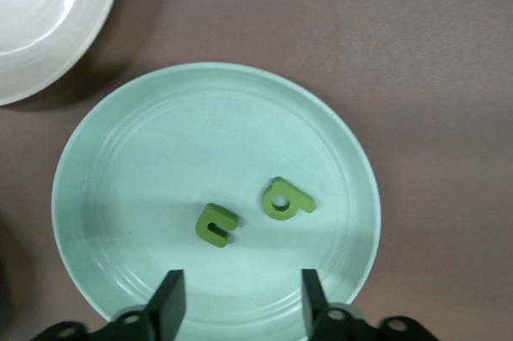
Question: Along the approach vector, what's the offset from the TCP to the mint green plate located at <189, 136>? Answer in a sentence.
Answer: Moving straight along its axis, the tool tip reaches the level of the mint green plate located at <189, 136> after 5.0 cm.

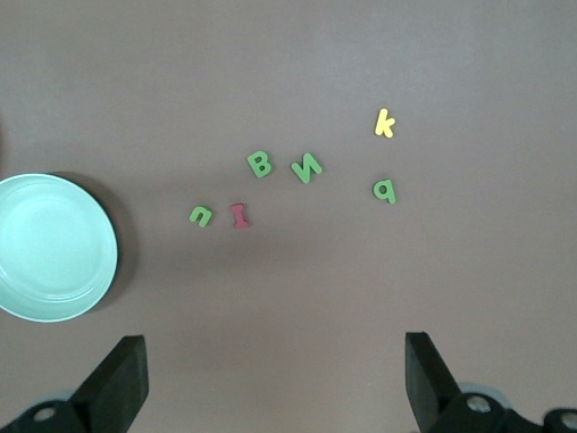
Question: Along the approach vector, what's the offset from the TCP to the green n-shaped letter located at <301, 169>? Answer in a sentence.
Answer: Moving straight along its axis, the tool tip reaches the level of the green n-shaped letter located at <301, 169> after 40.9 cm.

